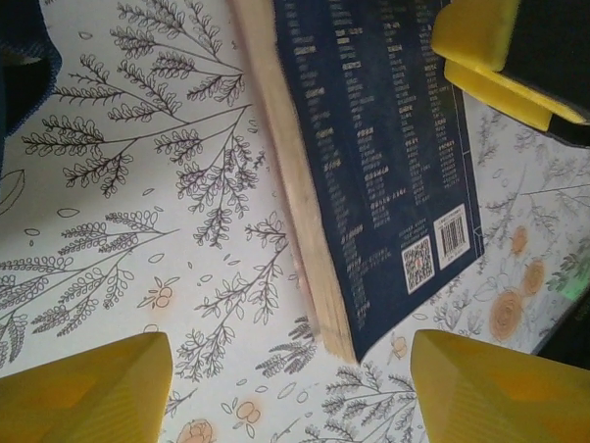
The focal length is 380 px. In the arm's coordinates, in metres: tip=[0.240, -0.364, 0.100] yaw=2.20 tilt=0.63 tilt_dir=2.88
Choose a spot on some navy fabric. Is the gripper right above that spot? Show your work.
Navy fabric: pixel (5, 21)
Going straight down, the gripper lands at: (197, 278)
Error right in the picture ≈ -0.059 m
Error up in the picture ≈ 0.087 m
Picture right, in the arm's axes = (cos(yaw), sin(yaw)) = (cos(2.20), sin(2.20)) = (-0.589, 0.808)
Picture up, in the arm's axes = (-sin(yaw), cos(yaw)) = (-0.808, -0.589)
Move = error right × picture right + error up × picture up = -0.059 × (-0.589, 0.808) + 0.087 × (-0.808, -0.589) = (-0.036, -0.099) m
Target = tip + move = (0.240, -0.364) + (-0.036, -0.099) = (0.204, -0.463) m
Distance to move = √((-0.036)² + (-0.099)²) = 0.105 m
Lined up (within 0.02 m)? 0.105 ≥ 0.02, so no
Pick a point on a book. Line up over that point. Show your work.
Book: pixel (363, 114)
Going straight down, the gripper lands at: (197, 278)
Error right in the picture ≈ 0.072 m
Error up in the picture ≈ 0.071 m
Picture right, in the arm's axes = (cos(yaw), sin(yaw)) = (cos(2.20), sin(2.20)) = (-0.589, 0.808)
Picture up, in the arm's axes = (-sin(yaw), cos(yaw)) = (-0.808, -0.589)
Move = error right × picture right + error up × picture up = 0.072 × (-0.589, 0.808) + 0.071 × (-0.808, -0.589) = (-0.100, 0.016) m
Target = tip + move = (0.240, -0.364) + (-0.100, 0.016) = (0.140, -0.348) m
Distance to move = √((-0.100)² + 0.016²) = 0.101 m
Lined up before moving (within 0.02 m)? 0.101 ≥ 0.02, so no
